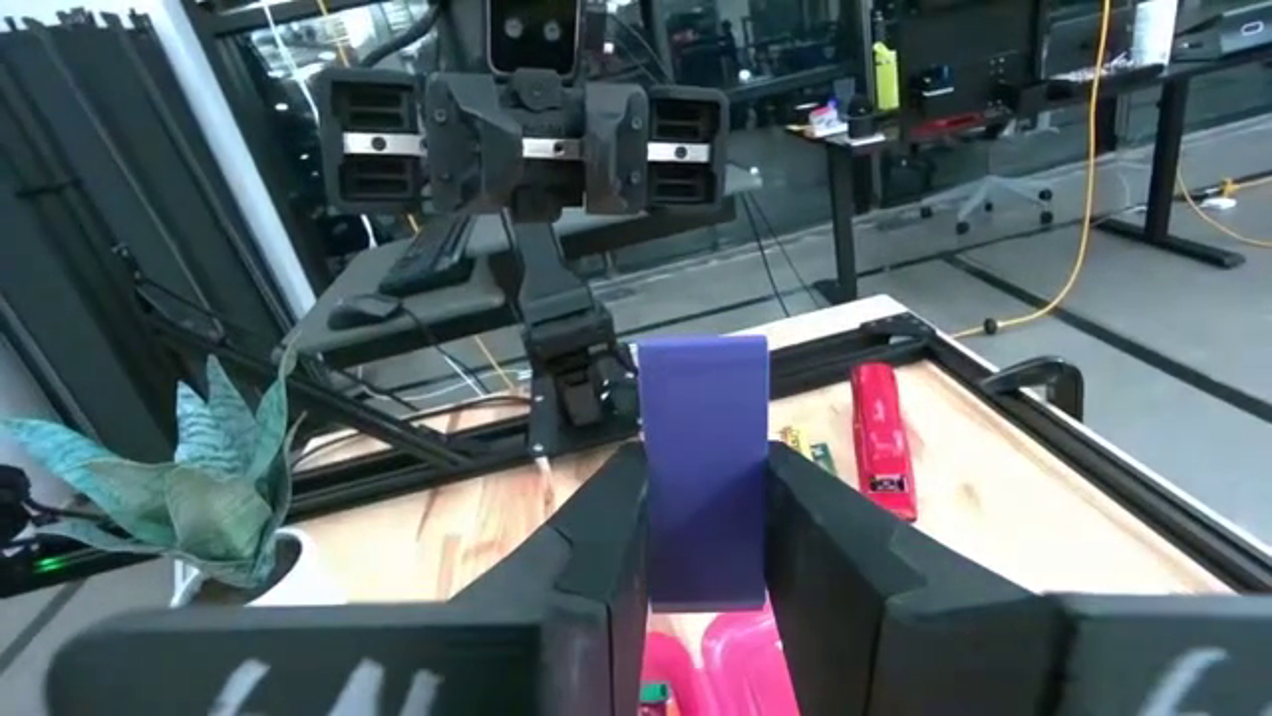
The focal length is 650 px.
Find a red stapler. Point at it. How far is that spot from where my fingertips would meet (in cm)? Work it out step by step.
Where the fingertips would meet: pixel (710, 467), depth ≈ 10.9 cm
Red stapler: pixel (885, 470), depth ≈ 50.1 cm
Ahead = object depth - fingertip depth = 50.1 - 10.9 = 39.2 cm
Right of the fingertips ≈ 17.5 cm
Down from the fingertips ≈ 6.9 cm
Distance = sqrt(ahead^2 + right^2 + down^2) = sqrt(39.2^2 + 17.5^2 + 6.9^2) = 43.5 cm
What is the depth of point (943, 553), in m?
0.067
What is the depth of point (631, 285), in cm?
376.7
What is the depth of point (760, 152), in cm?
351.9
